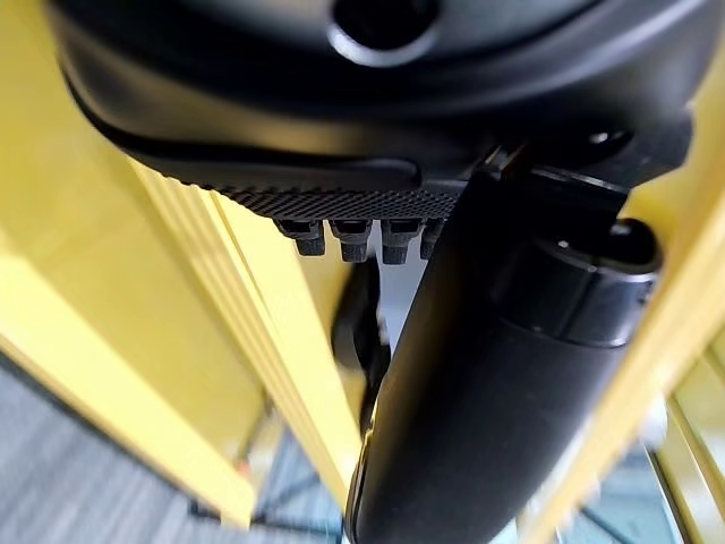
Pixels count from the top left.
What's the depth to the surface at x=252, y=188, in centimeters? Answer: Around 6.9 cm.
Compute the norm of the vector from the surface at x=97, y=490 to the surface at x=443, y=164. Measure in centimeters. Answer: Around 104.4 cm.
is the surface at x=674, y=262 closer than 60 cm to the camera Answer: Yes.
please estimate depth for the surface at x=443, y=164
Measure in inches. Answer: Around 2.2 in.
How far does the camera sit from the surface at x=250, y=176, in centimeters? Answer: Around 6.2 cm.
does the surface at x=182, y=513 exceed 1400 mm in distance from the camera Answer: No.
